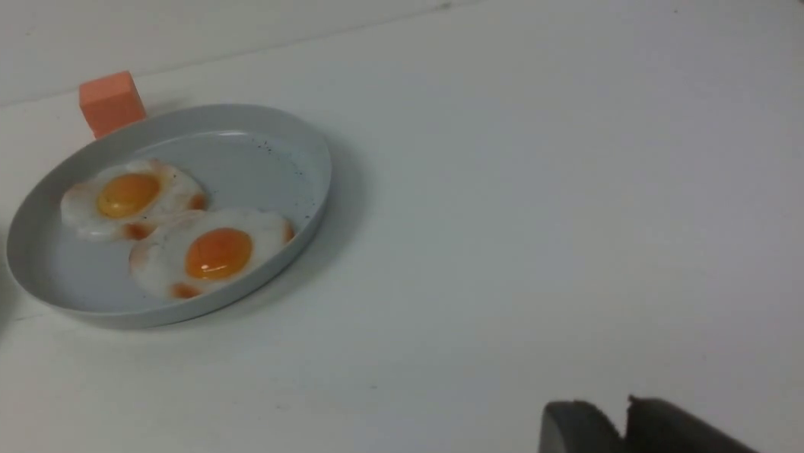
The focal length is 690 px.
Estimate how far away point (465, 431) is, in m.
0.27
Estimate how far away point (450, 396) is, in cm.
28.2
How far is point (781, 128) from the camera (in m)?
0.36
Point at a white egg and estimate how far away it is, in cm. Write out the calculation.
Pixel: (112, 214)
Endpoints: (73, 228), (185, 173)
Span in the image = sqrt((185 - 73)**2 + (228 - 173)**2) = 125 px
Physical span ~ 7.4 cm
Depth = focal length * physical span / span in the image = 690 * 7.4 / 125 = 40.8 cm
